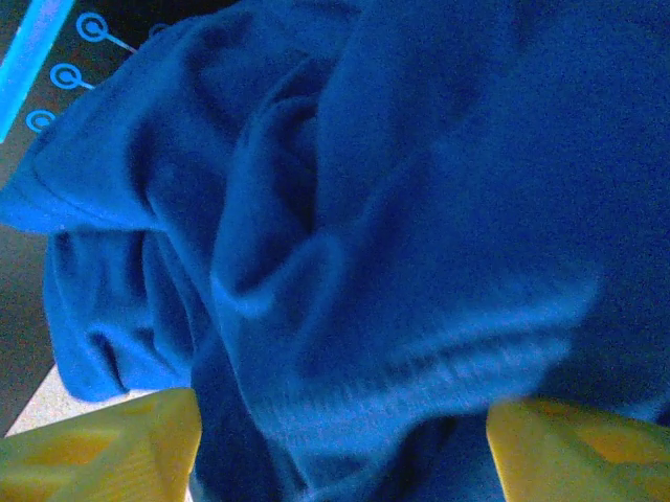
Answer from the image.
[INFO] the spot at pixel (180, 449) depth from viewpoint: 8 centimeters
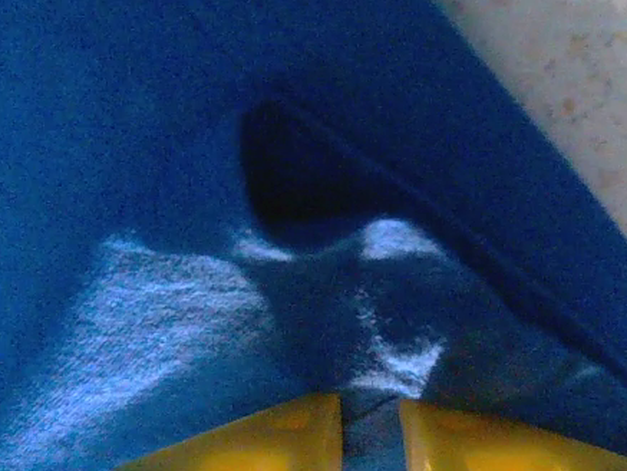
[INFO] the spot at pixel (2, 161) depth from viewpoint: 7 centimeters
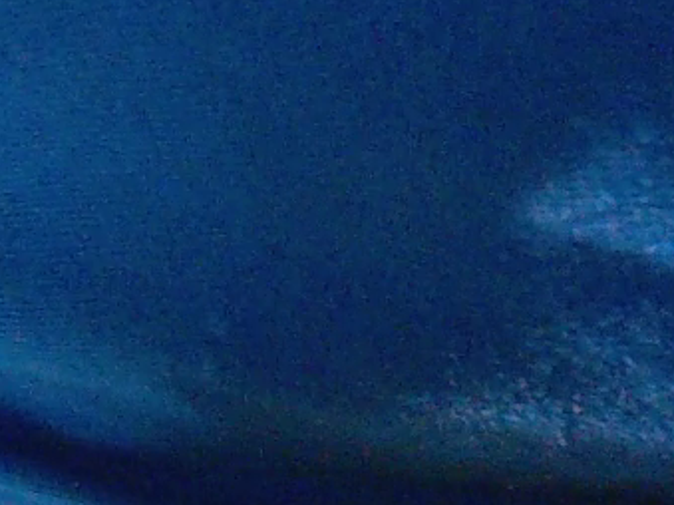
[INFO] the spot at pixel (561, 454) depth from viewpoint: 8 centimeters
